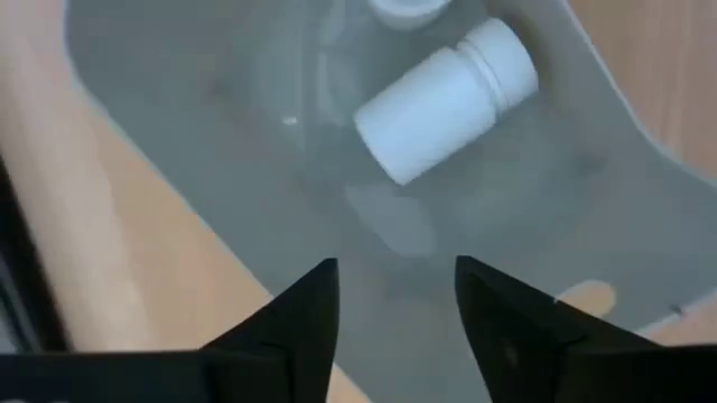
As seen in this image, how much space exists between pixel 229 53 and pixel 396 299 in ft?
0.506

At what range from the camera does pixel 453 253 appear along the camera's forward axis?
0.198 metres

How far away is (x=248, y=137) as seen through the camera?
0.187m

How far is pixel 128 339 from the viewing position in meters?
0.237

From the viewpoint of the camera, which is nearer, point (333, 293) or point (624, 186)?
point (333, 293)

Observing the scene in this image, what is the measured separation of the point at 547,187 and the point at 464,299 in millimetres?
114

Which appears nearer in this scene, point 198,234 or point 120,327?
point 198,234

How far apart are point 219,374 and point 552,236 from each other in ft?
0.628

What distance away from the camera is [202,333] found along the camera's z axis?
232mm

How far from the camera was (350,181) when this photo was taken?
0.193 metres

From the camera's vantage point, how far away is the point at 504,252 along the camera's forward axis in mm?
194

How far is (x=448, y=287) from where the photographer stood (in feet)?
0.656

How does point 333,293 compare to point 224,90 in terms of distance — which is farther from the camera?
point 224,90

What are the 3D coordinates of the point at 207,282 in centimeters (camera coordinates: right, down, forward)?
(-9.4, 4.7, 22.1)

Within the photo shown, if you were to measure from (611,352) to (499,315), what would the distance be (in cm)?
3.0

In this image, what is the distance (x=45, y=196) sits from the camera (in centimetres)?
21.2

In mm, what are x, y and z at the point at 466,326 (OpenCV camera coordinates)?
(28, 33, 97)
